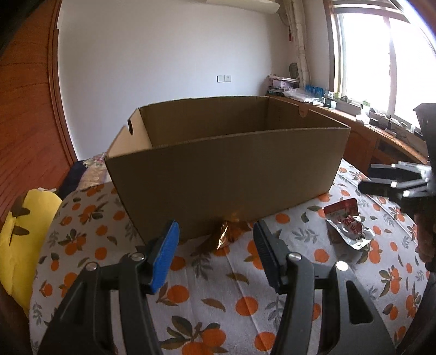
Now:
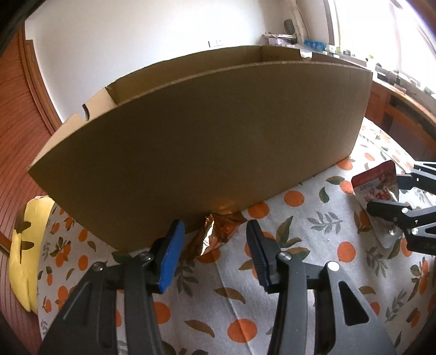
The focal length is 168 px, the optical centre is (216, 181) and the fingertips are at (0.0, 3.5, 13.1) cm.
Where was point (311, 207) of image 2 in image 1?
[295, 224]
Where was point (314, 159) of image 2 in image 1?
[299, 193]
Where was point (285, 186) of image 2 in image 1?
[277, 209]
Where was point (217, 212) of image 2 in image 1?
[230, 221]
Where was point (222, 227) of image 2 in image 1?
[232, 232]
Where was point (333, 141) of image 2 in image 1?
[314, 180]
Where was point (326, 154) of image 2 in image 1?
[309, 190]
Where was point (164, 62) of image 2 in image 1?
[191, 100]
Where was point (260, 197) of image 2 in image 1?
[259, 215]
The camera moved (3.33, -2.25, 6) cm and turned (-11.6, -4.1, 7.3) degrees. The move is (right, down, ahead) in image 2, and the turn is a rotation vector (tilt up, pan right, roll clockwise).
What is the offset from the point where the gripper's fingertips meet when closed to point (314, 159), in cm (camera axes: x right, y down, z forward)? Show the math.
In image 1: (299, 193)
Lens distortion: too large to triangulate
Estimated depth: about 14.7 cm
Right of the camera: about 9.8 cm
Down from the camera: about -2.2 cm
From the fingertips = (right, down, depth) - fingertips = (9.8, -2.2, 14.7) - (0.0, 3.5, 13.1) = (9.8, -5.7, 1.6) cm
Would closing now pinch that exact spot? no
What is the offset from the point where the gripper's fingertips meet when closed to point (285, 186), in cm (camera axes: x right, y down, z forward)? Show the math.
In image 1: (277, 209)
Lens distortion: too large to triangulate
Estimated depth: about 15.9 cm
Right of the camera: about 7.0 cm
Down from the camera: about 0.5 cm
From the fingertips = (right, down, depth) - fingertips = (7.0, 0.5, 15.9) - (0.0, 3.5, 13.1) = (7.0, -3.0, 2.8) cm
Would closing now pinch that exact spot? no
